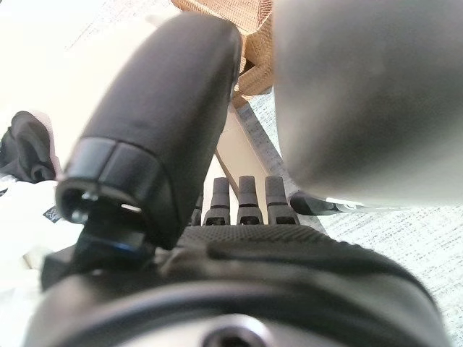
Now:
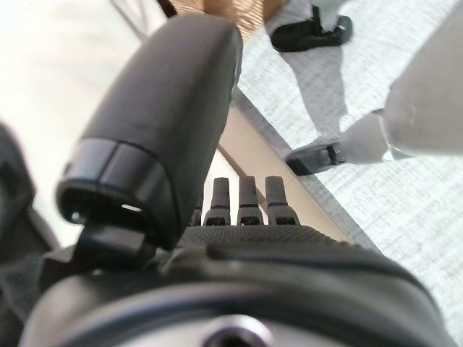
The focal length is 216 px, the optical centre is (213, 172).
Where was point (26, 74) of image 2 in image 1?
[78, 86]
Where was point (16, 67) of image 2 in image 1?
[71, 78]
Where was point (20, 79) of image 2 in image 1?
[73, 89]
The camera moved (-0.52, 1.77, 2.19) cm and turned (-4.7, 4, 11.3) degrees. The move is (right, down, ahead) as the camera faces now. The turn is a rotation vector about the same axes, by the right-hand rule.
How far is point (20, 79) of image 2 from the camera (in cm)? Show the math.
In image 1: (73, 89)
Lens distortion: small
Corrected for the turn = (73, 89) rotated by (4.7, -4, -11.3) degrees = (29, 97)
Parallax in y = 97 - 79 = 18 px
Pixels from centre = 97 - 172 = -75 px
Depth = (focal length * move down - pixels from centre * move ahead) / parallax = (216 * 1.77 - (-75) * 2.19) / 18 = (382.32 - (-164.25)) / 18 = 546.57 / 18 = 30.4 cm
